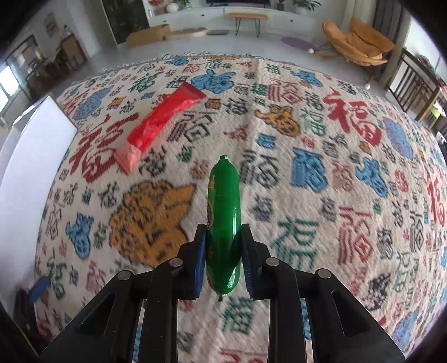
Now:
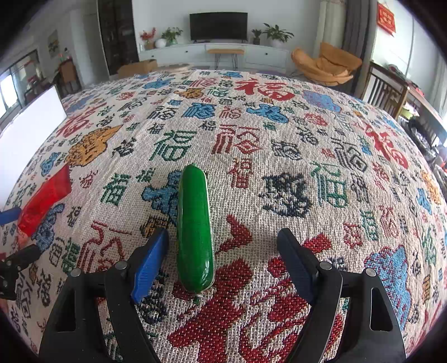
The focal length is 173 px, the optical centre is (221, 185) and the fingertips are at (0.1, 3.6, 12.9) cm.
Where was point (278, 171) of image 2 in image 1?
[378, 275]
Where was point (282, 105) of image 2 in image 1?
[378, 158]
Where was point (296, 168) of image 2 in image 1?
[389, 268]
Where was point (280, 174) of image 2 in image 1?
[378, 276]
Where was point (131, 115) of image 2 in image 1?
[201, 161]
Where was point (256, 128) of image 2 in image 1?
[368, 214]
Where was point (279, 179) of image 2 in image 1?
[376, 280]
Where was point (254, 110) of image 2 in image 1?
[361, 172]
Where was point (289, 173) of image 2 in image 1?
[383, 274]
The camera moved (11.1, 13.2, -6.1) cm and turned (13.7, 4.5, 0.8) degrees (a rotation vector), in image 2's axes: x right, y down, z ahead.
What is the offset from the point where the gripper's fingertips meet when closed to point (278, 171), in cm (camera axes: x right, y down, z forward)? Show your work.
In image 1: (378, 275)
Lens distortion: too large to triangulate
Depth by eye: about 15.8 cm
Right of the camera: about 5.4 cm
Down from the camera: about -1.3 cm
Offset = (right, down, depth) - fingertips = (5.4, -1.3, 15.8) - (0.1, 3.6, 12.9) = (5.3, -4.9, 2.9) cm
Between the fingers? no
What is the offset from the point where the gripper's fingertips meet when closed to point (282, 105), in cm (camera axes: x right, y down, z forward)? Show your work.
In image 1: (378, 158)
Lens distortion: noticeable, but triangulation still works here
Corrected for the turn = (378, 158) rotated by (-13.7, -4.5, -0.8) degrees = (353, 198)
Parallax in y = 198 - 105 = 93 px
Pixels from centre = 198 - 185 = 13 px
Depth = (focal length * move down - pixels from centre * move ahead) / parallax = (173 * 13.2 - 13 * (-6.1)) / 93 = (2283.6 - (-79.3)) / 93 = 2362.9 / 93 = 25.4 cm
Right of the camera: about 10.2 cm
Down from the camera: about -13.2 cm
Offset = (right, down, depth) - fingertips = (10.2, -13.2, 25.4) - (0.1, 3.6, 12.9) = (10.1, -16.8, 12.5) cm
Between the fingers? no
